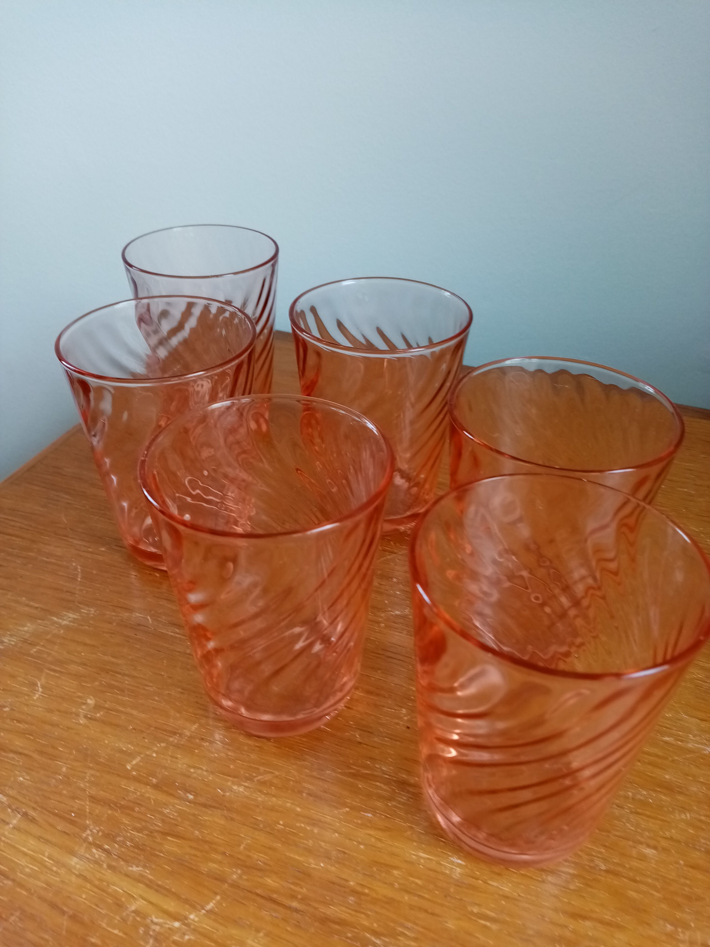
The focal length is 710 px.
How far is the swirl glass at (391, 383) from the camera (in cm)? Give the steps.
Endpoints: (385, 276), (385, 529)
Actual size ≈ 11.6 cm
Apparent size = 529 - 276 = 253 px
Depth = focal length · actual size / apparent size = 710 · 11.6 / 253 = 32.6 cm
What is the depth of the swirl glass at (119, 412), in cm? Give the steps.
Endpoints: (155, 297), (155, 567)
Actual size ≈ 11.6 cm
Apparent size = 567 - 297 = 270 px
Depth = focal length · actual size / apparent size = 710 · 11.6 / 270 = 30.5 cm
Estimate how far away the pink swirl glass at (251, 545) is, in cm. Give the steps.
Endpoints: (265, 395), (265, 735)
Actual size ≈ 11.5 cm
Apparent size = 735 - 395 = 340 px
Depth = focal length · actual size / apparent size = 710 · 11.5 / 340 = 24.0 cm
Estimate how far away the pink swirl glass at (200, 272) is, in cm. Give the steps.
Endpoints: (253, 229), (253, 392)
Actual size ≈ 8.8 cm
Apparent size = 392 - 229 = 163 px
Depth = focal length · actual size / apparent size = 710 · 8.8 / 163 = 38.3 cm
